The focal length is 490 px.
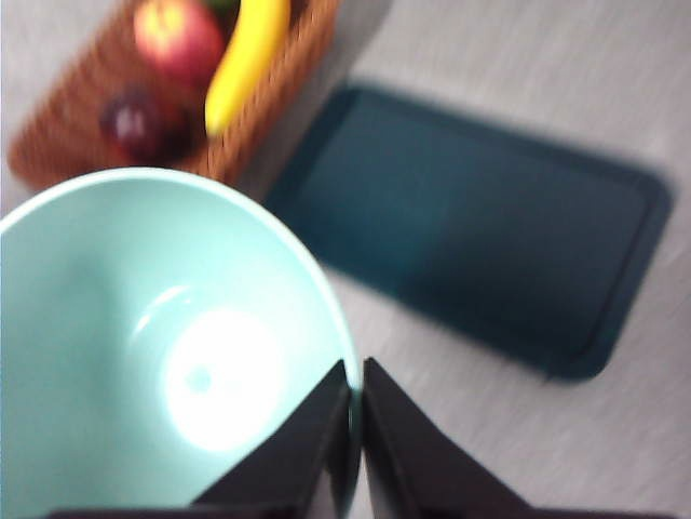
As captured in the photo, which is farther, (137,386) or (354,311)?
(354,311)

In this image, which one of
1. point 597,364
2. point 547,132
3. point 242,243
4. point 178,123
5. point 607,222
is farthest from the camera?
point 178,123

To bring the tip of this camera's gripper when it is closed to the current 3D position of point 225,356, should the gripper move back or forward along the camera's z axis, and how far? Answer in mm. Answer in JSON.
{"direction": "forward", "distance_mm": 49}

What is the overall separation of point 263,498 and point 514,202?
0.311 meters

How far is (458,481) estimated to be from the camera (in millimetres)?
71

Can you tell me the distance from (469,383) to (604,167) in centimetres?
17.5

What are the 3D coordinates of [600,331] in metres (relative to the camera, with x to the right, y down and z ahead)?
(0.152, 0.045, 0.302)

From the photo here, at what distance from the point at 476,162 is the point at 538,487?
0.717 feet

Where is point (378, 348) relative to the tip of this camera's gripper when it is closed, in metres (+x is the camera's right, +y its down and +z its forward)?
(0.016, 0.033, 0.210)

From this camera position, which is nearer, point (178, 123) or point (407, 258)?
point (407, 258)

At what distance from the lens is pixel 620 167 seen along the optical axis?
0.334m

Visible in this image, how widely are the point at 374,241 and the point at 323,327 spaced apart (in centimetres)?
21.1

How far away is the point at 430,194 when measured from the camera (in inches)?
14.22

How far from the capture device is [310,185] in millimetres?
388

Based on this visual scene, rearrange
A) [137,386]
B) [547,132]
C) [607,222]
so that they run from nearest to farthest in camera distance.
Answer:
[137,386] < [607,222] < [547,132]

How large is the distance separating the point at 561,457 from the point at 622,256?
0.131 m

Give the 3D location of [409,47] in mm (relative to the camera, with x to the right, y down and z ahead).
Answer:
(47, -180, 417)

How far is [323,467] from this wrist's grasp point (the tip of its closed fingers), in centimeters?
4.5

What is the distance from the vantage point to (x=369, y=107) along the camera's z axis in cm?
40.0

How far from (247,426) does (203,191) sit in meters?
0.084

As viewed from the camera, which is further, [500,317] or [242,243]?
[500,317]

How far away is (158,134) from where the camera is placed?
1.273ft

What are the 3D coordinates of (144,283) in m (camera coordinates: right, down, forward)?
(-0.073, 0.009, 0.170)

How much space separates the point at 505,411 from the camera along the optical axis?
11.92 inches

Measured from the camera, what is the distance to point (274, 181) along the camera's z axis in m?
0.401

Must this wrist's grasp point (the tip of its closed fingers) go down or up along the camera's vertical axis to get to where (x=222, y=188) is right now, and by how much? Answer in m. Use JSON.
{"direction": "up", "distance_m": 0.047}

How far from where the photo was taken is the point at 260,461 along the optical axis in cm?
7.7
